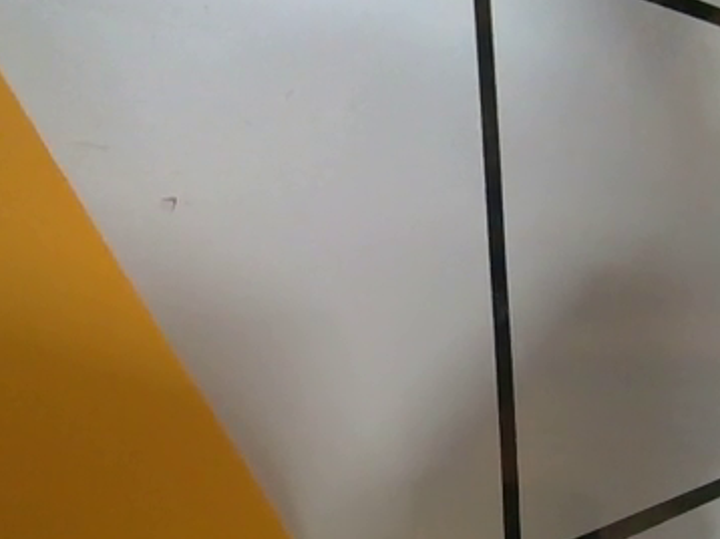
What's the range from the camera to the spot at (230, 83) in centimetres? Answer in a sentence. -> Measured from the camera, the spot at (230, 83) is 9.5 centimetres away.
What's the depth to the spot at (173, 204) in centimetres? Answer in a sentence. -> The z-distance from the camera to the spot at (173, 204) is 8.9 centimetres.
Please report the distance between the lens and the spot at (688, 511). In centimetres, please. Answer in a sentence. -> From where the picture was taken, the spot at (688, 511) is about 15.9 centimetres away.
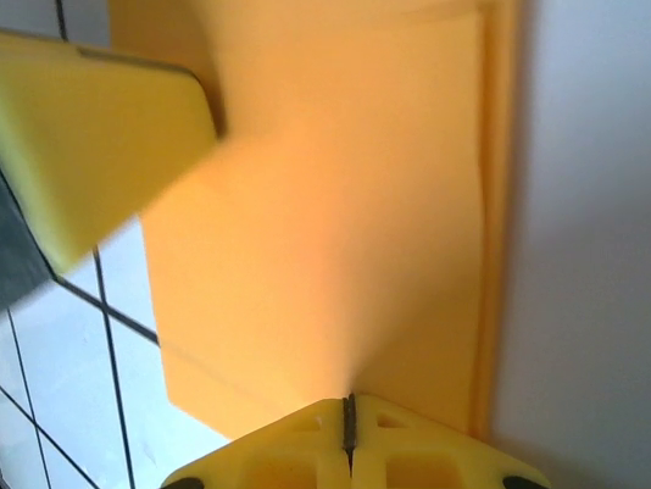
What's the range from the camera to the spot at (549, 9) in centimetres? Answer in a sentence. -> Measured from the camera, the spot at (549, 9) is 5.7 centimetres away.
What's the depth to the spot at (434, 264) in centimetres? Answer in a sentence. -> The z-distance from the camera to the spot at (434, 264) is 7.5 centimetres.
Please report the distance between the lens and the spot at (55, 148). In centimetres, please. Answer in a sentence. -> From where the picture was taken, the spot at (55, 148) is about 7.4 centimetres away.
